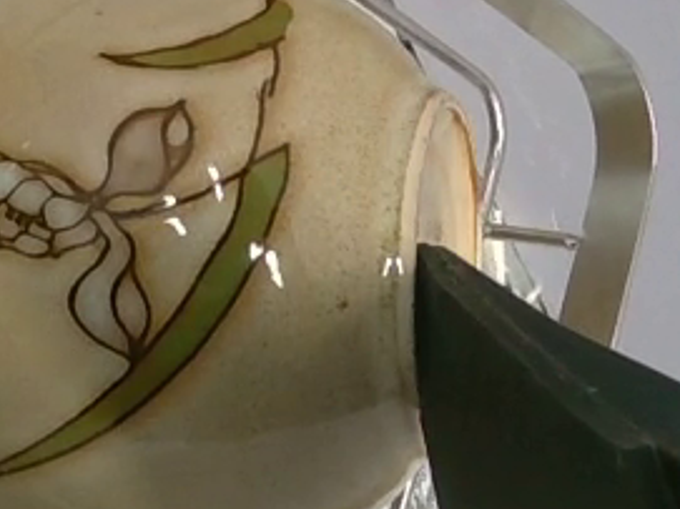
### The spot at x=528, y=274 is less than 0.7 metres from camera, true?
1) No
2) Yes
2) Yes

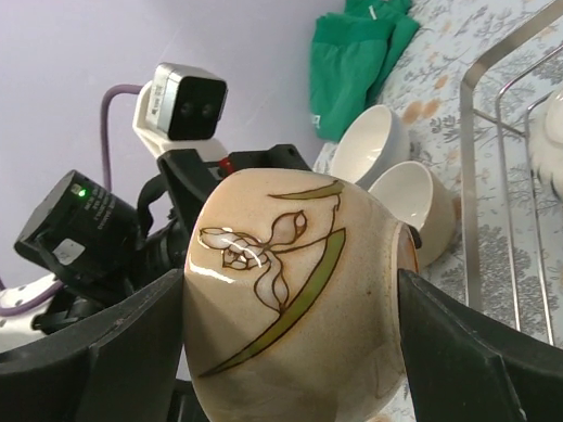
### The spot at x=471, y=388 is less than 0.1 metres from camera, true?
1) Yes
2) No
1) Yes

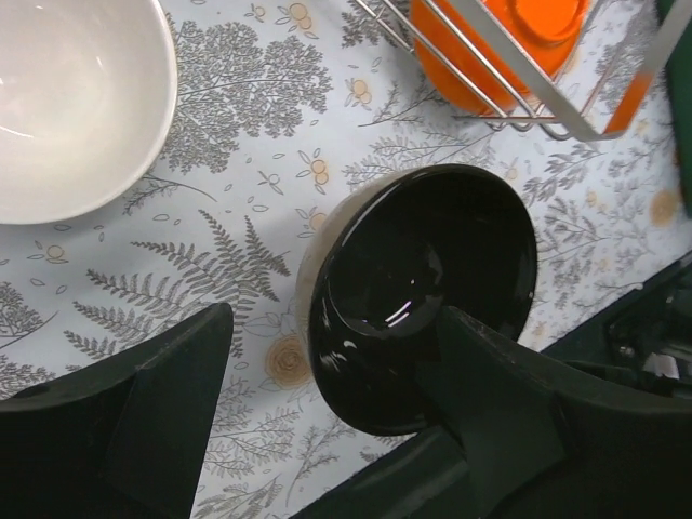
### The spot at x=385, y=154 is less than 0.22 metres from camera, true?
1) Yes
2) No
2) No

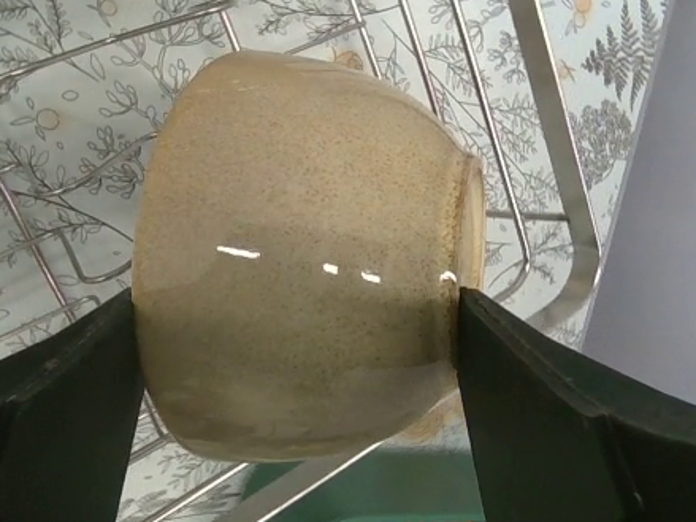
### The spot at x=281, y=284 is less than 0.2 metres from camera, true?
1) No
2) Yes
2) Yes

